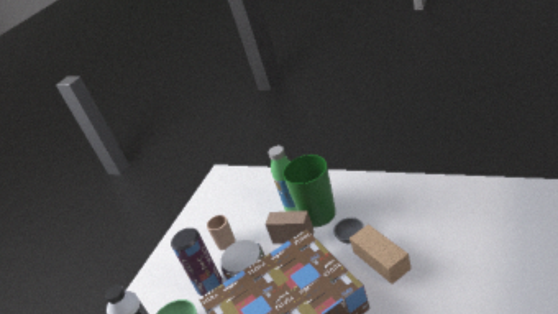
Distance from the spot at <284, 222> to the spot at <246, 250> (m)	0.089 m
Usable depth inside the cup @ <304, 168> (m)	0.115 m
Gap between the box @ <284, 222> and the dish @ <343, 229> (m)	0.046 m
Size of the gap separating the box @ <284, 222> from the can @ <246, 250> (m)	0.028 m
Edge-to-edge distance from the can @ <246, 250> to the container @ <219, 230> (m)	0.023 m
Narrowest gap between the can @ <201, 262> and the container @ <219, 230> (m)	0.057 m
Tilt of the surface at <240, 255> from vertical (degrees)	90 degrees
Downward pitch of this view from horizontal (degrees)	35 degrees
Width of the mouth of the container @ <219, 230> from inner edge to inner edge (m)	0.038 m
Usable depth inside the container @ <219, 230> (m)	0.058 m
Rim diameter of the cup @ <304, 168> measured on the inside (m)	0.083 m
